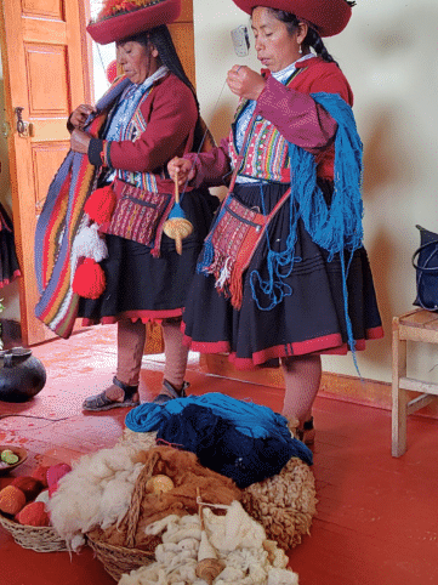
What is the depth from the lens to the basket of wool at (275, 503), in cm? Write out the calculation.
Opposite edges: (246, 511), (312, 468)
Physical span across the view ~ 21.5 cm
Span in pixels = sqrt((312 - 246)**2 + (511 - 468)**2) = 79 px
Focal length ~ 840 px
Distance = focal length * physical span / span in pixels = 840 * 21.5 / 79 = 228.6 cm
